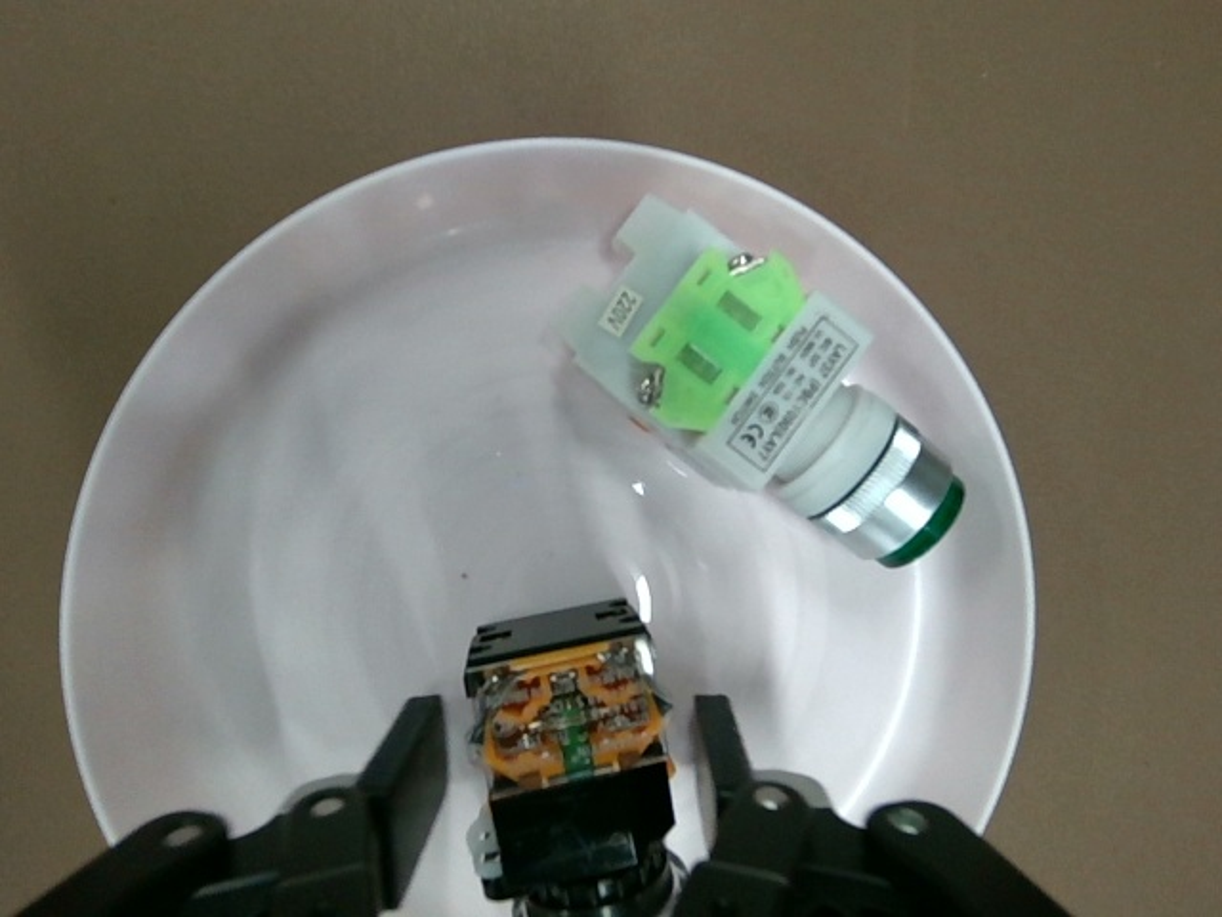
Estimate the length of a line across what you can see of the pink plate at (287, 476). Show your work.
Actual size ~ 17.8 cm
Edge pixels: (61, 603), (1004, 441)
Size in the image = sqrt((1004 - 61)**2 + (603 - 441)**2) = 957 px
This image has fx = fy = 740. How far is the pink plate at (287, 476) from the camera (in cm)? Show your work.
Distance from the camera = focal length * actual size / size in the image = 740 * 17.8 / 957 = 13.8 cm
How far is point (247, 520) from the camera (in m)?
0.148
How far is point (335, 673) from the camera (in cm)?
15.2
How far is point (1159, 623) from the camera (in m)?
0.170
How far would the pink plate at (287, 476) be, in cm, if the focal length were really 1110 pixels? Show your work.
Distance from the camera = focal length * actual size / size in the image = 1110 * 17.8 / 957 = 20.6 cm
